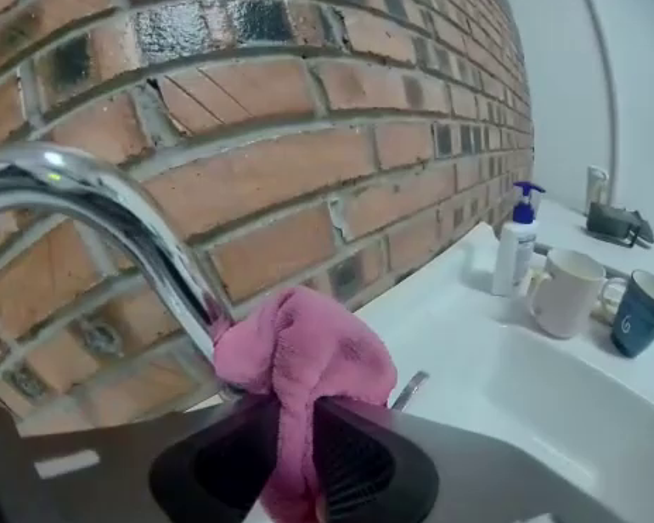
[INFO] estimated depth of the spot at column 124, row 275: 10.5 cm.
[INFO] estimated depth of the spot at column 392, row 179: 23.0 cm.
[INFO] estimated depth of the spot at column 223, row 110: 12.1 cm.
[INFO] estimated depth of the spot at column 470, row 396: 17.8 cm.
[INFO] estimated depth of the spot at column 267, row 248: 16.6 cm.
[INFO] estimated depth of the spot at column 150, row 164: 10.3 cm.
